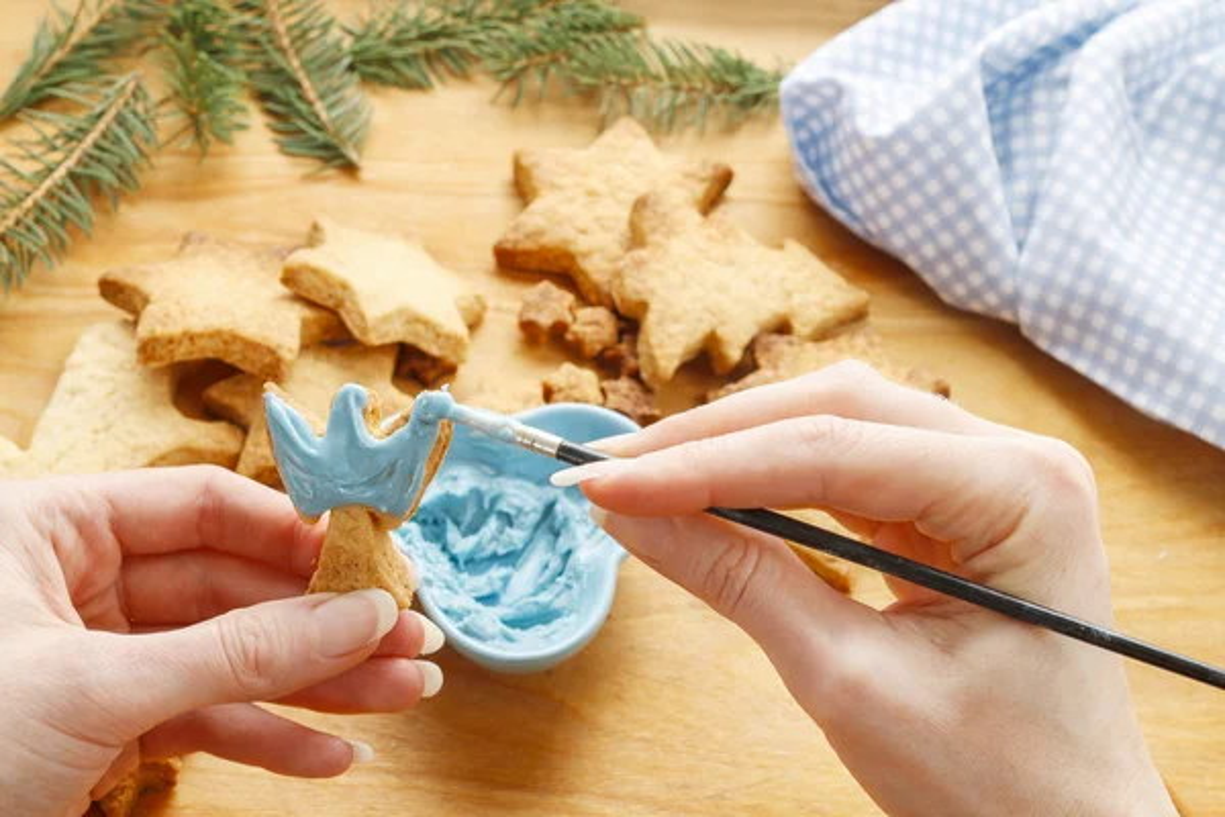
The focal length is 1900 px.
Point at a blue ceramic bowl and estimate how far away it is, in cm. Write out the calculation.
Pixel: (537, 472)
Edge pixels: (523, 673), (550, 407)
Size in pixels = √((550 − 523)² + (673 − 407)²) = 267 px
True size ≈ 8.4 cm
Distance from the camera = focal length × true size / size in pixels = 1900 × 8.4 / 267 = 59.8 cm
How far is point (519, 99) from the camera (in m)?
0.748
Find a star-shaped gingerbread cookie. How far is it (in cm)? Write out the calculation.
Pixel: (219, 307)
Edge pixels: (99, 286), (344, 331)
Size in pixels = √((344 − 99)² + (331 − 286)²) = 249 px
True size ≈ 8.3 cm
Distance from the camera = focal length × true size / size in pixels = 1900 × 8.3 / 249 = 63.3 cm
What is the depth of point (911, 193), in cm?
69.6
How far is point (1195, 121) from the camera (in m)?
0.715
